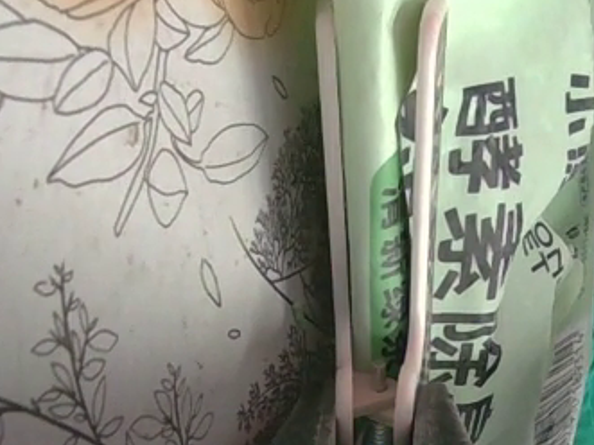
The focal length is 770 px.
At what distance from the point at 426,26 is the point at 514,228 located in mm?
69

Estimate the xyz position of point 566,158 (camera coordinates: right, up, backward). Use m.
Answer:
(0.067, 0.016, -0.188)

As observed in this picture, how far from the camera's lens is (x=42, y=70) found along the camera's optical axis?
0.083m

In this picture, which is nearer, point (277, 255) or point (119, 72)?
point (119, 72)

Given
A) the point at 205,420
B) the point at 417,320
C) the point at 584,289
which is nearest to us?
the point at 205,420

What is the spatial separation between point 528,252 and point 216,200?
0.102 m

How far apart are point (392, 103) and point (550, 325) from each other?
4.49 inches

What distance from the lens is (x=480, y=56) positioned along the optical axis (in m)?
0.153

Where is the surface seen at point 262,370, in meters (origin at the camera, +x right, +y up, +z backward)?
(-0.006, -0.025, -0.132)

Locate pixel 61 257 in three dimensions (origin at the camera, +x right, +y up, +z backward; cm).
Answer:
(-2.5, -0.4, -8.7)

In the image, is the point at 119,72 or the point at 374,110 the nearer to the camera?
the point at 119,72

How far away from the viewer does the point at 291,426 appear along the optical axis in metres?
0.114

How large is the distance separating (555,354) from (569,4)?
105mm

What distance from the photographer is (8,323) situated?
0.081 metres

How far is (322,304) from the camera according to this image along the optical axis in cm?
15.5

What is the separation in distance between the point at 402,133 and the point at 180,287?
4.7 centimetres

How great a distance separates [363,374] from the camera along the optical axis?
0.138 metres

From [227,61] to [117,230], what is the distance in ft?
0.111

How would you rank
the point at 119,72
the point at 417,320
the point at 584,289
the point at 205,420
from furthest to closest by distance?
the point at 584,289, the point at 417,320, the point at 205,420, the point at 119,72

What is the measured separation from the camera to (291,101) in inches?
5.36

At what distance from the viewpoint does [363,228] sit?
13.2 cm

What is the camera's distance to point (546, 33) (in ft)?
0.553
